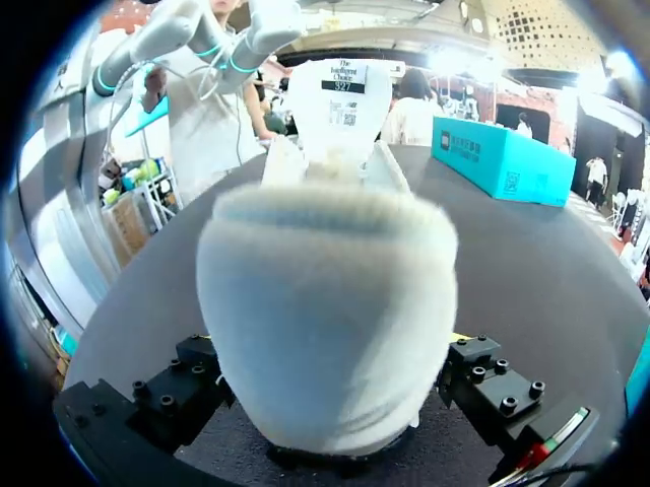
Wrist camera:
- camera range to the spot at pixel x=438, y=152 (millimeters): 550
- depth at the spot at pixel x=431, y=192 (millimeters): 346
- far object the spot at pixel x=448, y=83 vs the spot at pixel x=173, y=193: spot at pixel x=448, y=83
- distance from the spot at pixel x=438, y=152 to the spot at pixel x=226, y=152 (millimeters): 749
- the spot at pixel x=226, y=152 depth beyond the spot at pixel x=471, y=174 (millimeters): 289
